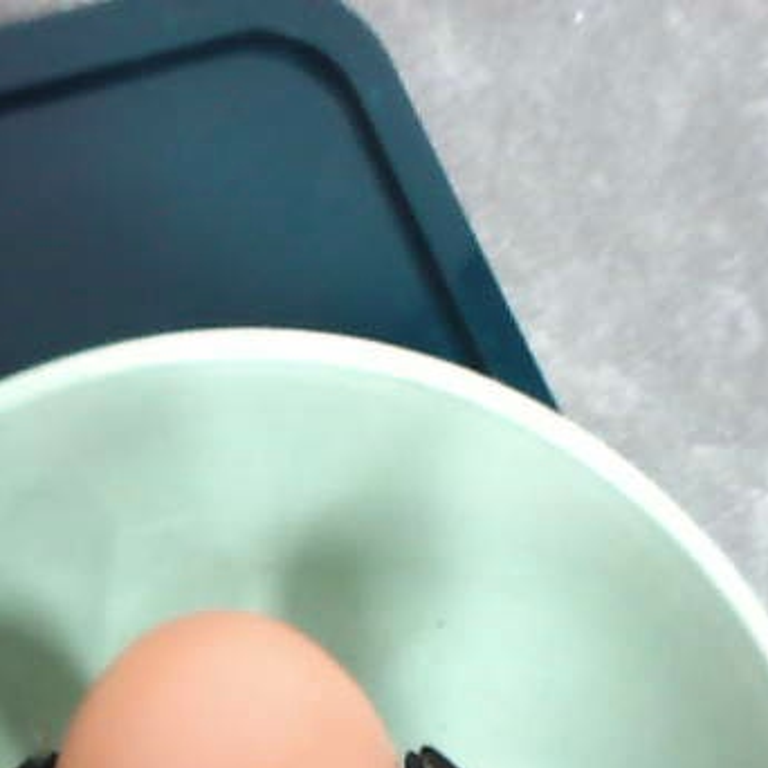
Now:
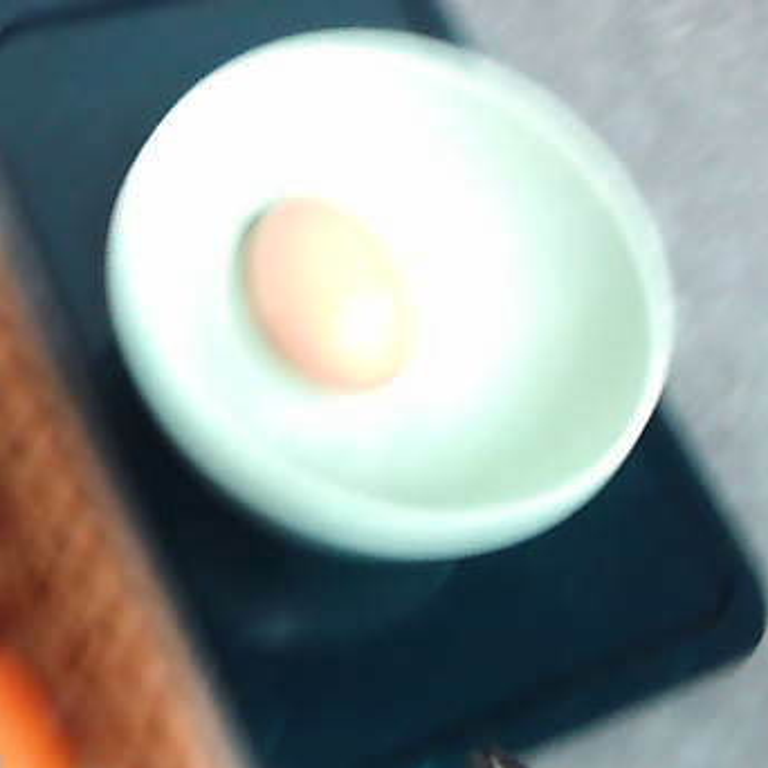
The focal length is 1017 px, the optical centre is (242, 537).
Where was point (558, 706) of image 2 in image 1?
out of view
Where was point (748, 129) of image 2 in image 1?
out of view
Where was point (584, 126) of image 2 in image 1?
[649, 328]
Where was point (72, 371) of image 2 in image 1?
out of view
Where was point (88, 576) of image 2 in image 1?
out of view
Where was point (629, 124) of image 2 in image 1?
[722, 317]
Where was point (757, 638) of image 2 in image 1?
out of view
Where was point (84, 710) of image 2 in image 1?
out of view
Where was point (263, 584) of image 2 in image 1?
out of view
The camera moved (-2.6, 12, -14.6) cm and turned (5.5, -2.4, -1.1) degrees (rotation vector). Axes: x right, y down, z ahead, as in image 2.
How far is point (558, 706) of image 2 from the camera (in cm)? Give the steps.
In image 1: out of view, so can't triangulate
Depth ≈ 28.2 cm
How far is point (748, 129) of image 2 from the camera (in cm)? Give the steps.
In image 1: out of view, so can't triangulate
Depth ≈ 36.5 cm
